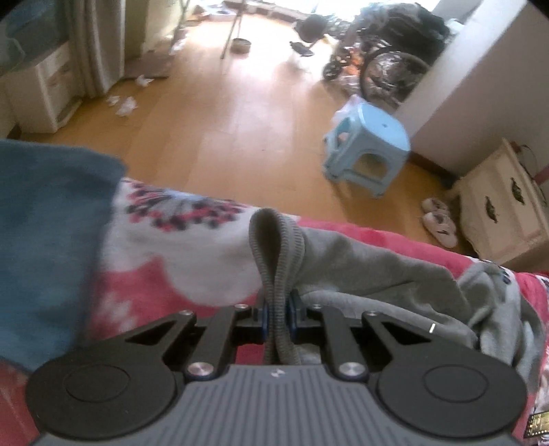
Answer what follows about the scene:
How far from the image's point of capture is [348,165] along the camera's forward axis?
97.0cm

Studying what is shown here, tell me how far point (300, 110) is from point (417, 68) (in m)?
0.783

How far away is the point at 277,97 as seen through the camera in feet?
3.856

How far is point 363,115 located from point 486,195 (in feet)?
2.563

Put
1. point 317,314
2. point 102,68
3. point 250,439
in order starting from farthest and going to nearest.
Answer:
point 102,68 → point 317,314 → point 250,439

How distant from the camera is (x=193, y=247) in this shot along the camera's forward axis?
0.713ft

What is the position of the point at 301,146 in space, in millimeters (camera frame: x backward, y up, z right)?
(-1066, 391, 104)

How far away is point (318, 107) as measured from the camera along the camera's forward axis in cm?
125.0

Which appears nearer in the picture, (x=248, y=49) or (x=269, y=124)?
(x=269, y=124)

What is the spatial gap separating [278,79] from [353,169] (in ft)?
2.388

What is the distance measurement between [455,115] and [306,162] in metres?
0.834

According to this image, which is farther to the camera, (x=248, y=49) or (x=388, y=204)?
(x=248, y=49)

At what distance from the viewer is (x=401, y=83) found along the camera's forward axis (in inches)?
49.04

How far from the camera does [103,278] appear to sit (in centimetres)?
17.7

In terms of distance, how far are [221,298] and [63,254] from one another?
0.436 feet

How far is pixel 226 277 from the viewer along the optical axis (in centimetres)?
21.8

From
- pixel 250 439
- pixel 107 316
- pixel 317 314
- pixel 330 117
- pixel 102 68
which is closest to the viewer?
pixel 250 439

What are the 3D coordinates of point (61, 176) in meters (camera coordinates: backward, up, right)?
(-0.146, 0.048, -0.170)

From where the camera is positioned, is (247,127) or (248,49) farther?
(248,49)

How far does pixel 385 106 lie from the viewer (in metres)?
1.445

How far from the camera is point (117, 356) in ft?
0.199

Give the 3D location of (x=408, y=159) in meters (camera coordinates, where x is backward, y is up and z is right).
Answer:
(-1.302, 0.448, 0.756)
